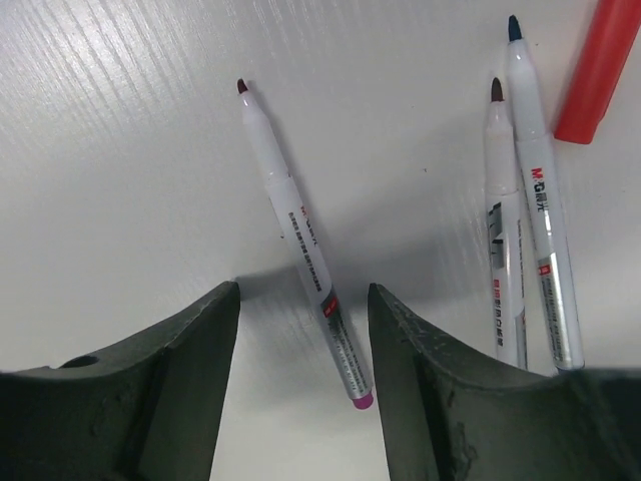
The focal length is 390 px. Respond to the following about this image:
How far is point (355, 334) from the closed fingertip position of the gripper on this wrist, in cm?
2.2

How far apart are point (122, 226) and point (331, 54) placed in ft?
0.310

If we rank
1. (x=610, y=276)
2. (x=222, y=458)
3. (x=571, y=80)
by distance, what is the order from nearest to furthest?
1. (x=571, y=80)
2. (x=610, y=276)
3. (x=222, y=458)

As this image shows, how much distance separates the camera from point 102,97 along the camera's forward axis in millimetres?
126

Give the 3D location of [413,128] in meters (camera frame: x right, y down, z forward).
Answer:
(0.030, -0.037, 0.127)

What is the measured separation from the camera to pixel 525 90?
0.386 ft

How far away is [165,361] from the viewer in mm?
81

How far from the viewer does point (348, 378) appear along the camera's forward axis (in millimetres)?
158

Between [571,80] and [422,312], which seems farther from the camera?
[422,312]

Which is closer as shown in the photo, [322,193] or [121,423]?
[121,423]

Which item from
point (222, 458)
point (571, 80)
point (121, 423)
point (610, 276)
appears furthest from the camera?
point (222, 458)

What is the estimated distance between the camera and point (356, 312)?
0.153 meters

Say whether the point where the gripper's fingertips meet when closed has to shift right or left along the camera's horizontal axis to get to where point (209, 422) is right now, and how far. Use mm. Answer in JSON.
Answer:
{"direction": "left", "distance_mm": 33}

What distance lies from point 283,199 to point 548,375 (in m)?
0.134

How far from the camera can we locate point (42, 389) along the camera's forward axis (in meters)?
0.046

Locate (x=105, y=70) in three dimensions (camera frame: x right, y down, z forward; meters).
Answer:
(-0.068, -0.055, 0.124)

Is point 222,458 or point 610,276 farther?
point 222,458

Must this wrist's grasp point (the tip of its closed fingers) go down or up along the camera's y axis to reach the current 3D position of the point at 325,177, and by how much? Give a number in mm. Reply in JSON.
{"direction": "up", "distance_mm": 41}

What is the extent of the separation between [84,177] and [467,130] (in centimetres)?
13.1

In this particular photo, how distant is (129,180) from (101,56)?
0.040 metres

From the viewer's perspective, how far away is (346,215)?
0.455ft

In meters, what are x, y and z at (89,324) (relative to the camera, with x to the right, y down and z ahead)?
(-0.094, 0.033, 0.159)

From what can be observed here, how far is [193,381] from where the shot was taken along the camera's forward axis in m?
0.098

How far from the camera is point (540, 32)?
116mm

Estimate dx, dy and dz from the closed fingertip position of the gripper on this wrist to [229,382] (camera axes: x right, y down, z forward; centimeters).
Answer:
(-4.0, 4.1, 1.9)

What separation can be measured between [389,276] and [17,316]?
0.151 metres

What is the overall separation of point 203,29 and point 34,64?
0.184 feet
